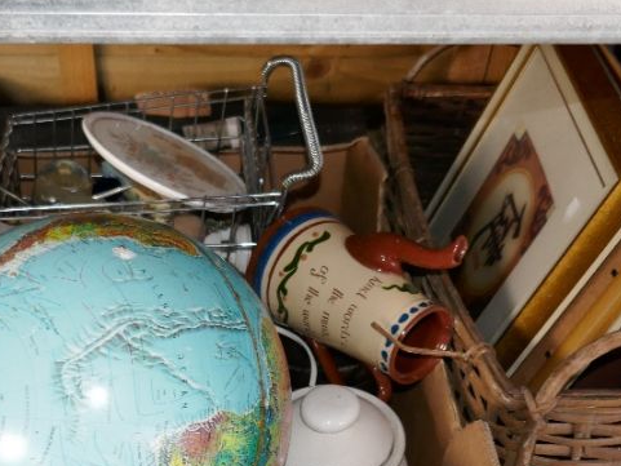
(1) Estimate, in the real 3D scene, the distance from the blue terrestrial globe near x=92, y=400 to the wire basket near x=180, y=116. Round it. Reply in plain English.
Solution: The direct distance between the blue terrestrial globe near x=92, y=400 and the wire basket near x=180, y=116 works out to 53 cm.
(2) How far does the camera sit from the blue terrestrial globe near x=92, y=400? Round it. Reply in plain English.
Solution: Seen from the camera, the blue terrestrial globe near x=92, y=400 lies at a depth of 75 cm.
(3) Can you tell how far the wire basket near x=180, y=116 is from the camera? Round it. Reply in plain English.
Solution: The range from the camera to the wire basket near x=180, y=116 is 122 cm.
